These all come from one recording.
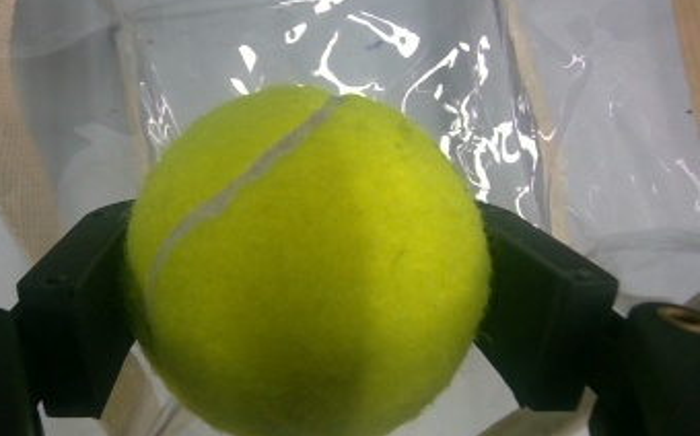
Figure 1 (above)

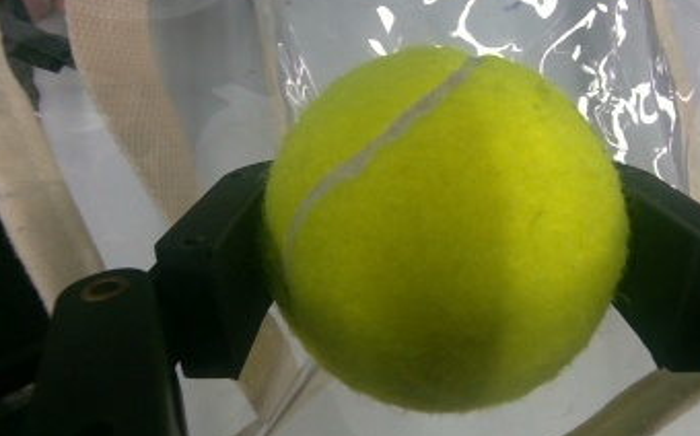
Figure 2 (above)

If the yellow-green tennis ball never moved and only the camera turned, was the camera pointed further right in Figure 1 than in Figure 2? yes
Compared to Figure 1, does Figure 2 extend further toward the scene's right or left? left
